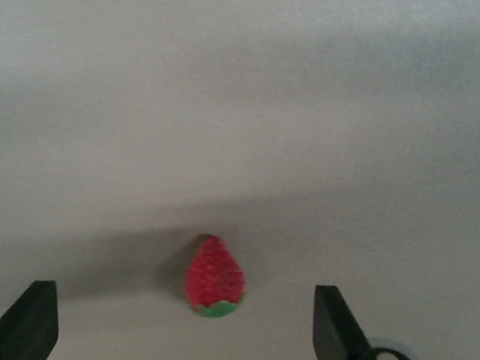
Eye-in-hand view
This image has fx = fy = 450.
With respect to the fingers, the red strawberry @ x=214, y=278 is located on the right.
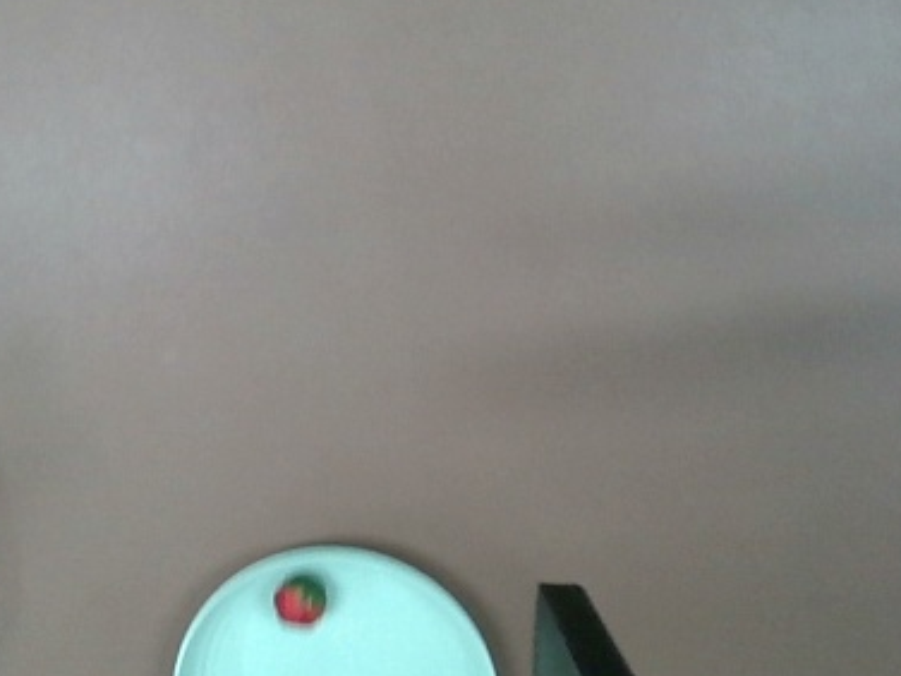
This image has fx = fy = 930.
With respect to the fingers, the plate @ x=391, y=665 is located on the right.
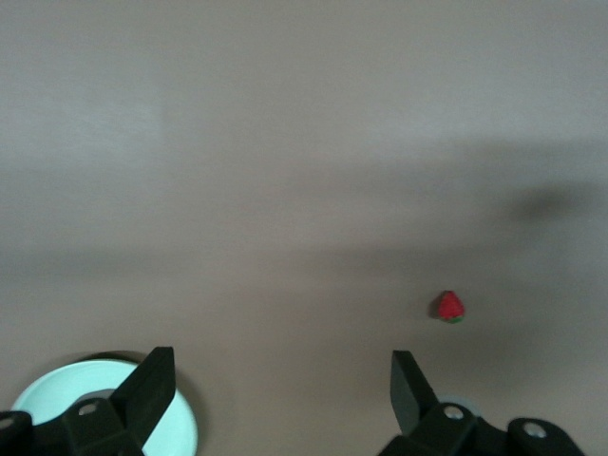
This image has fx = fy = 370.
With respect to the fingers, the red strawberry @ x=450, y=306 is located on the right.
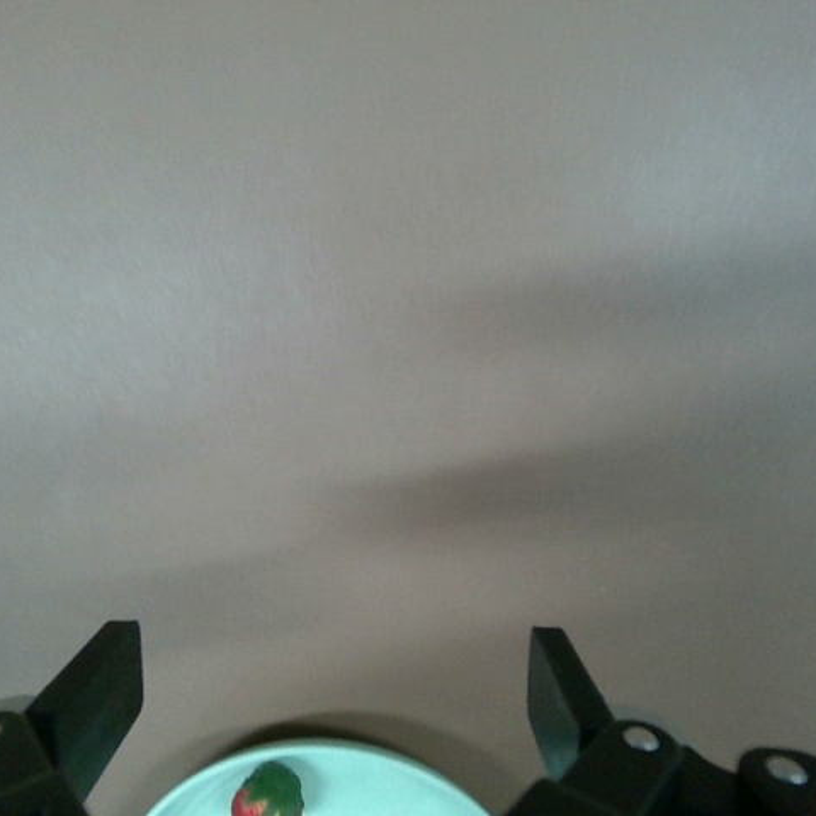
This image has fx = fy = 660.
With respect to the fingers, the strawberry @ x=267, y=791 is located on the left.
